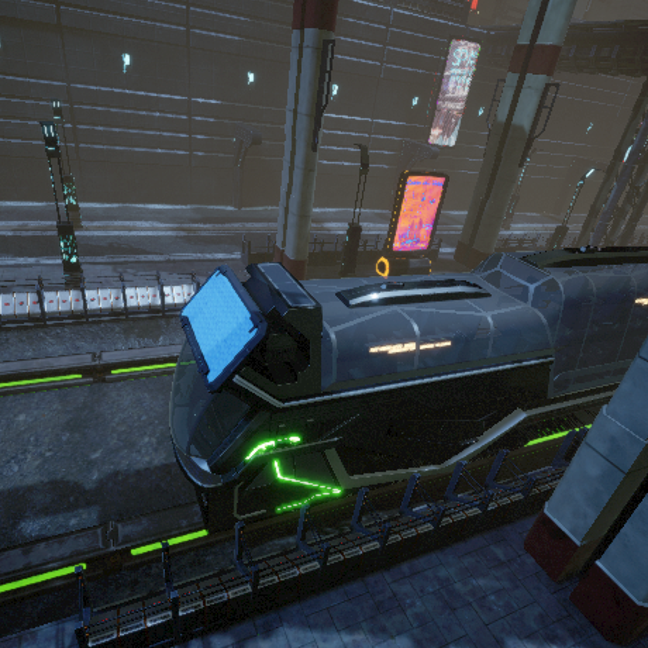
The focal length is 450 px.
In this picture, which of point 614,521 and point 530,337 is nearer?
point 614,521

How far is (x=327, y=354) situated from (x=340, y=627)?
5150 millimetres

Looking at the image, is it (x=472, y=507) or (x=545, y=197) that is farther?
(x=545, y=197)

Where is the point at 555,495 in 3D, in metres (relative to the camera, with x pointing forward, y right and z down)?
(8.26, 4.33, 3.22)

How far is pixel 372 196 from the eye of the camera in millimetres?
34219

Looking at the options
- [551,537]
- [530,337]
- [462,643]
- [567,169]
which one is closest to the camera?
[462,643]

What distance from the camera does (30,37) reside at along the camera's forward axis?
22422mm

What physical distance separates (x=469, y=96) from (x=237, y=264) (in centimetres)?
2356

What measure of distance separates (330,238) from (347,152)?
27.8 ft

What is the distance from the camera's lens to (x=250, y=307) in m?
6.94

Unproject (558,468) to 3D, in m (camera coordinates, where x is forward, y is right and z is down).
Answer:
(10.94, 5.79, 3.59)

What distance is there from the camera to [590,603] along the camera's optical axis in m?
7.69

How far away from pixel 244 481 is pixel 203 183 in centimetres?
2486

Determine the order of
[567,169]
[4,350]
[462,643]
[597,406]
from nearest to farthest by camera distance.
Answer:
[462,643], [597,406], [4,350], [567,169]

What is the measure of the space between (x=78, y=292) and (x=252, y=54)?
18.6 m

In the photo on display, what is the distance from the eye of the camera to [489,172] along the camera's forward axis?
76.0ft

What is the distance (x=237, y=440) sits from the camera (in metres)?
7.31

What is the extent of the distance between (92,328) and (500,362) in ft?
41.5

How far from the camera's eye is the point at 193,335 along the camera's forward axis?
761cm

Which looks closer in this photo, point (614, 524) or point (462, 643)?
point (462, 643)

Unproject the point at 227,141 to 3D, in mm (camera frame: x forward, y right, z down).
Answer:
(28035, -5841, -10902)

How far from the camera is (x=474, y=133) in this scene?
35.2 metres

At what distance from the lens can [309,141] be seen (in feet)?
56.0
